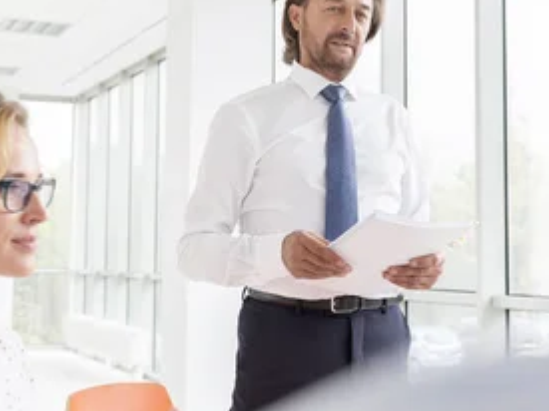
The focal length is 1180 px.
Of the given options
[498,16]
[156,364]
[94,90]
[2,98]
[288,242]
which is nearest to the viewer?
[2,98]

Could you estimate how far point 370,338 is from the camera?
102 inches

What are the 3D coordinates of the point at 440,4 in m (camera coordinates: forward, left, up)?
(5.99, -0.83, 1.01)

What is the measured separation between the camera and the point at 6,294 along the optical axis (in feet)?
43.0

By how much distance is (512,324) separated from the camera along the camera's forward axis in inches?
207

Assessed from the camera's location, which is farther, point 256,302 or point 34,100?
point 34,100

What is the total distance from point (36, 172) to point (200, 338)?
387cm

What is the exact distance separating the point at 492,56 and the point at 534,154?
0.53 metres

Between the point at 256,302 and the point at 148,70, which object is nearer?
the point at 256,302

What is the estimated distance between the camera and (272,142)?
2.75m

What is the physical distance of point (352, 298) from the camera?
2.60 metres

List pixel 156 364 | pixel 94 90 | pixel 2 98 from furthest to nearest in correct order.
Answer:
1. pixel 94 90
2. pixel 156 364
3. pixel 2 98

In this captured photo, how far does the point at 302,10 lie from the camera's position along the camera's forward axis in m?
2.81

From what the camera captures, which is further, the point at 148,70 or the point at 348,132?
the point at 148,70

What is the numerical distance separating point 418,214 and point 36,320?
35.5 feet

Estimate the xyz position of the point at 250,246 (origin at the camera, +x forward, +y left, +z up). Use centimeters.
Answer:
(262, 5, -9)

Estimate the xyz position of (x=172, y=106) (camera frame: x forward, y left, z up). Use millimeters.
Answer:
(5946, 514, 499)

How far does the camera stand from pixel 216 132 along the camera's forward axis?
2.76 m

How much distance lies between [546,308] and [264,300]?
2657mm

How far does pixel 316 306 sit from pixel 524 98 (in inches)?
119

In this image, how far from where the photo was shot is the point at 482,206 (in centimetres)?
547

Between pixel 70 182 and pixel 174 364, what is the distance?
26.2 feet

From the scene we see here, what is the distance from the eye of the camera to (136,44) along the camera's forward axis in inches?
391
